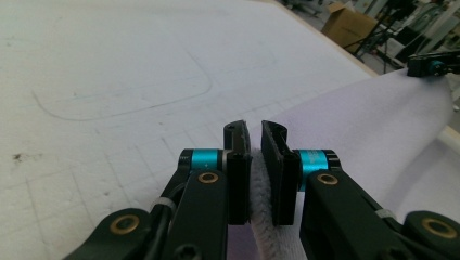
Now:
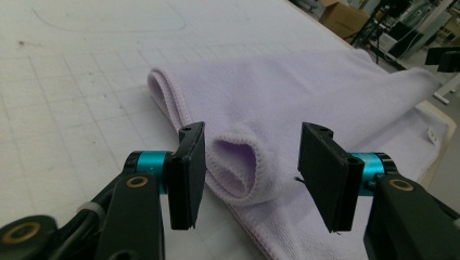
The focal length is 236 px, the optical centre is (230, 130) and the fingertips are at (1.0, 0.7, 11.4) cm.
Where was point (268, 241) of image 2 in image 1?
out of view
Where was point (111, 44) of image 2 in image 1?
[129, 134]
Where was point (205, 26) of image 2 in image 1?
[233, 81]
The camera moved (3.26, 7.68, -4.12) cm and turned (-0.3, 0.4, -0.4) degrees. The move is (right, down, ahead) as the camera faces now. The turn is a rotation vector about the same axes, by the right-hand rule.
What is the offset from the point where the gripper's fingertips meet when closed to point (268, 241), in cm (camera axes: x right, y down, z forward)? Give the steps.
Match in image 1: out of view, so can't triangulate
Depth ≈ 11.1 cm
Right of the camera = (x - centre x) · depth / focal length = (268 - 230) · 11.1 / 236 = 1.8 cm
Down from the camera = (y - centre y) · depth / focal length = (241 - 130) · 11.1 / 236 = 5.2 cm
From the fingertips = (right, down, depth) - fingertips = (1.8, 5.2, 11.1) - (1.0, 0.7, 11.4) = (0.8, 4.5, -0.3) cm
Between the fingers? no
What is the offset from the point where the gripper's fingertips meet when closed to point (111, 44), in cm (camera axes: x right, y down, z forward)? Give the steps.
Match in image 1: (129, 134)
Lens distortion: small
Corrected for the turn = (129, 134) rotated by (0.3, -0.4, 0.4) degrees = (127, 132)
Disparity in y = 132 - 44 = 88 px
Pixels from centre = 132 - 130 = 2 px
Depth = (focal length · move down - pixels from centre · move ahead) / disparity = (236 · 7.68 - 2 · (-4.12)) / 88 = (1812.48 - (-8.24)) / 88 = 1820.72 / 88 = 20.7 cm
Right of the camera = (x - centre x) · depth / focal length = (111 - 230) · 20.7 / 236 = -10.4 cm
Down from the camera = (y - centre y) · depth / focal length = (44 - 130) · 20.7 / 236 = -7.5 cm
From the fingertips = (right, down, depth) - fingertips = (-10.4, -7.5, 20.7) - (1.0, 0.7, 11.4) = (-11.4, -8.2, 9.3) cm
Between the fingers? no
